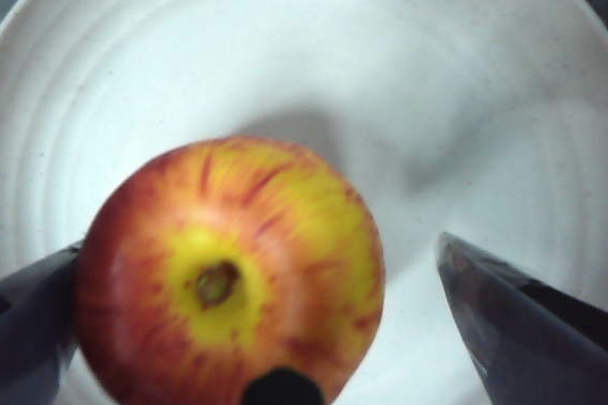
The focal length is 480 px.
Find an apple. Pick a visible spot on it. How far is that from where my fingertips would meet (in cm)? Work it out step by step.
Where the fingertips would meet: at (274, 246), depth ~ 13.4 cm
Apple: at (228, 274), depth ~ 9.4 cm
Forward = object depth - fingertip depth = 9.4 - 13.4 = -4.0 cm
Right of the fingertips ~ -0.9 cm
Down from the fingertips ~ -0.2 cm
Distance = sqrt(forward**2 + right**2 + down**2) = sqrt((-4.0)**2 + (-0.9)**2 + (-0.2)**2) = 4.1 cm
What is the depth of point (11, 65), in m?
0.140
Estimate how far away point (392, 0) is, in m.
0.135
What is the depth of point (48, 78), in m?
0.144
